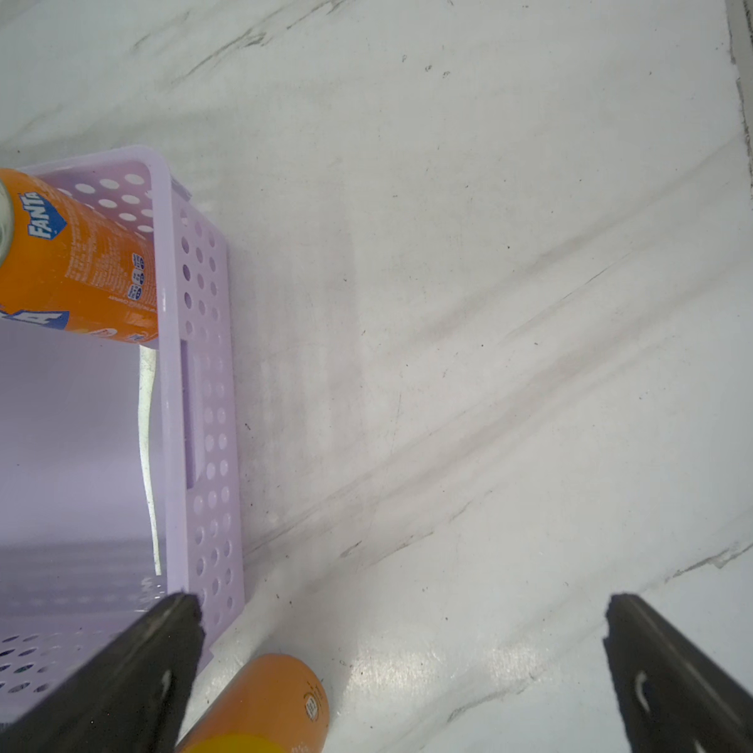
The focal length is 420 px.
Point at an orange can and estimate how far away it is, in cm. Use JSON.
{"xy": [7, 244], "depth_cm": 17.9}
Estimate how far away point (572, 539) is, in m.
0.249
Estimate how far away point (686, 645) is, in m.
0.077
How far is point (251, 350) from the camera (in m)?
0.283
